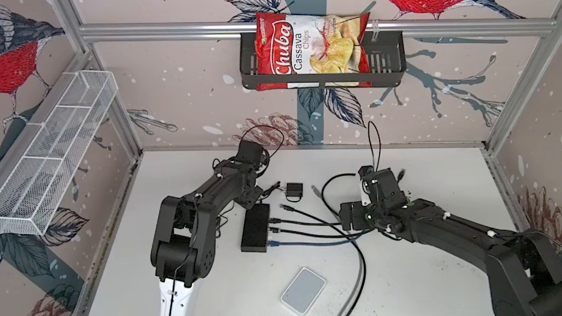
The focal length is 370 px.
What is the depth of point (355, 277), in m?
0.941
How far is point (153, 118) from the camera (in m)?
1.211
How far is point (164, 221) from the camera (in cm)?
62.8
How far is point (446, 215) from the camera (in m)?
0.636
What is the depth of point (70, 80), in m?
0.895
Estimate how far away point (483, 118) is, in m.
1.228
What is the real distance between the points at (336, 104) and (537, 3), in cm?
57.4
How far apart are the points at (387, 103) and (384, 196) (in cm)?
51.7
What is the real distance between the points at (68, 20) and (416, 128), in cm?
103.0
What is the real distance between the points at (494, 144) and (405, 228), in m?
0.759
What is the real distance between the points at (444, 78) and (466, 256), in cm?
70.9
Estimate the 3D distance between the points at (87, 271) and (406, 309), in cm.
83.4
